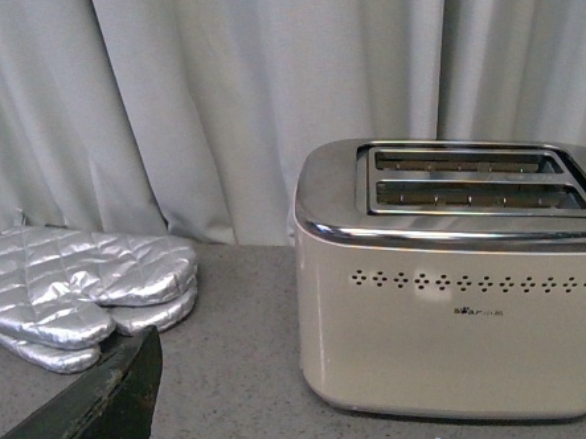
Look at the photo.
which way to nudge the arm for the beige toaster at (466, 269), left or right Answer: My answer: right.
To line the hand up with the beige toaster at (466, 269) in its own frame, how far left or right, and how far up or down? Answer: It's 79 mm right and 119 mm down in the gripper's frame.
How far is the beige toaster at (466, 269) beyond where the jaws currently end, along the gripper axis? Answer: Around 193 mm forward.
